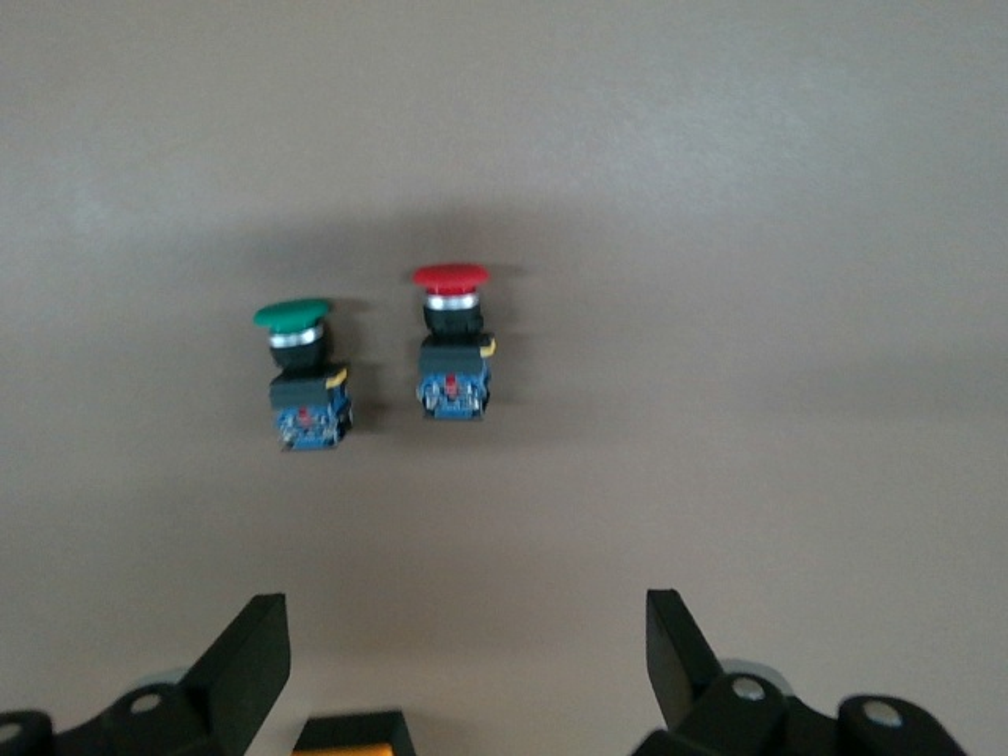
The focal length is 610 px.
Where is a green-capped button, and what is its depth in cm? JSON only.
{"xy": [292, 315], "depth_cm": 31.3}
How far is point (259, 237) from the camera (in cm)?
33.2
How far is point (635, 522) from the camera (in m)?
0.363
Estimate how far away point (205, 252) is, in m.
0.337
